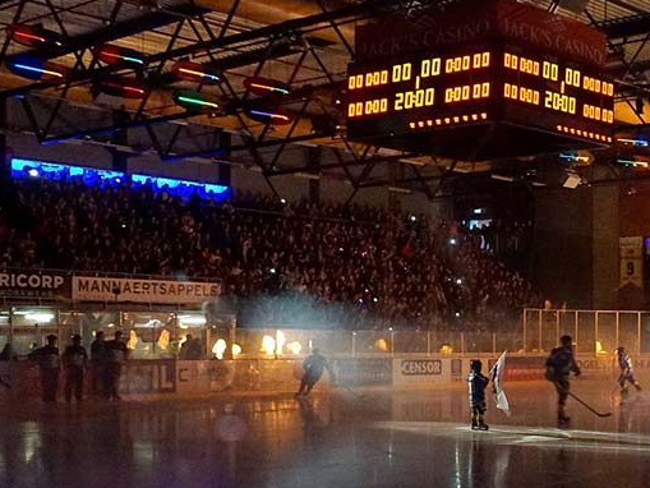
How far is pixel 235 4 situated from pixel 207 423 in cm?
838

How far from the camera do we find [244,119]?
37.5 m

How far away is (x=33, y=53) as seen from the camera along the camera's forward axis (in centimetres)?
2368

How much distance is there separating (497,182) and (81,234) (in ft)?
78.4

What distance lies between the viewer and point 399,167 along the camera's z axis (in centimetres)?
4763

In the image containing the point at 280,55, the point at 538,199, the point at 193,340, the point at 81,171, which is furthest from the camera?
the point at 538,199

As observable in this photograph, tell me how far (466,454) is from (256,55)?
1328 centimetres

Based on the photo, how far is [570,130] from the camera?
16.9 m

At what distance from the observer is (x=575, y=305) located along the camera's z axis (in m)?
49.4

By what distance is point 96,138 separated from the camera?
37537mm

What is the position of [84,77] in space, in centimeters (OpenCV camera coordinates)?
(-523, -365, 2471)

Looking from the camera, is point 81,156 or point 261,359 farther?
point 81,156

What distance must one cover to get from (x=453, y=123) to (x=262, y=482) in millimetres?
5927

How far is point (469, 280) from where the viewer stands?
4581 cm

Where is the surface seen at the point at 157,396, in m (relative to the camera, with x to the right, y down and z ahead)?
(-4.54, 4.16, 30.57)

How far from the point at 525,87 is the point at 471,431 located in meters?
7.41

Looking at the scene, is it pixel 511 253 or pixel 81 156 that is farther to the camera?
pixel 511 253

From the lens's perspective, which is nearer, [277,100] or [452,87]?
[452,87]

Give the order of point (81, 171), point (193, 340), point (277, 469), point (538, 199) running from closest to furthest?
point (277, 469) → point (193, 340) → point (81, 171) → point (538, 199)

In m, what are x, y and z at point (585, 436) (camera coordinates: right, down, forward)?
(4.63, 3.43, 19.36)

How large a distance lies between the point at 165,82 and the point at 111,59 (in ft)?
4.29

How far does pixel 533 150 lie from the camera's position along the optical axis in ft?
58.2

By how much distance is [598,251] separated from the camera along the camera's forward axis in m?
49.4
